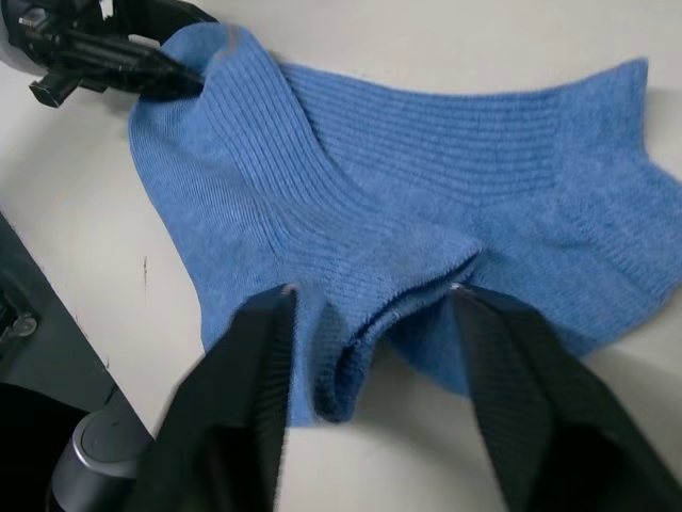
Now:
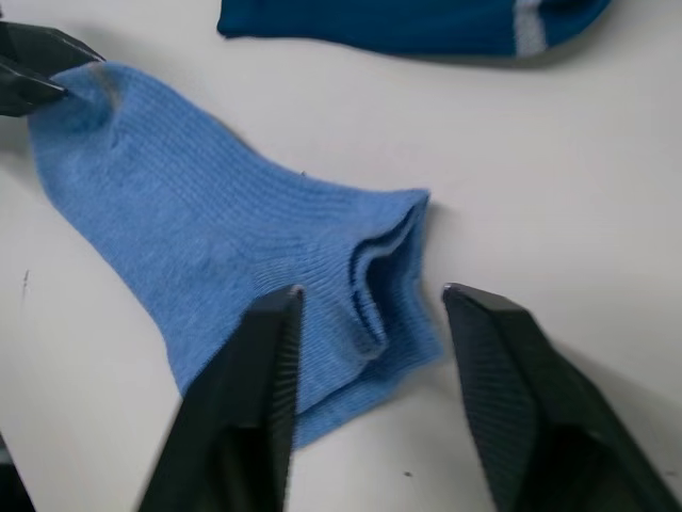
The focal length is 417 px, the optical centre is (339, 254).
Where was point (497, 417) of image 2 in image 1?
on the gripper
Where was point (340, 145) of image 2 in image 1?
[485, 60]
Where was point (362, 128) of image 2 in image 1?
[510, 36]
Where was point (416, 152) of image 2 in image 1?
[589, 42]
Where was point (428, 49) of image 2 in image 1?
out of view
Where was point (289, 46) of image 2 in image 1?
out of view
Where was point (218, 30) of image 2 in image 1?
out of view
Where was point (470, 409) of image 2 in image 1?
on the gripper
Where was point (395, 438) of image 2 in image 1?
[666, 356]
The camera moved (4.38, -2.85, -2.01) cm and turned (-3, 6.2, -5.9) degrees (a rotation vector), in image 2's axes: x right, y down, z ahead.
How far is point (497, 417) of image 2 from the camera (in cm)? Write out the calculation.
In image 1: it moves with the camera, so can't triangulate
Estimated depth ≈ 7.0 cm
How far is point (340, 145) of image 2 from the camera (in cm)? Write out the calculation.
In image 1: (485, 60)
Lens distortion: small
Without the rotation = (485, 60) rotated by (3, -6.2, 5.9) degrees = (459, 54)
Parallax in x = 459 - 340 = 119 px
Pixels from centre = 459 - 339 = 120 px
Depth = (focal length × move right - pixels from centre × move ahead) / parallax = (417 × 4.38 - 120 × (-2.01)) / 119 = (1826.46 - (-241.2)) / 119 = 2067.66 / 119 = 17.4 cm
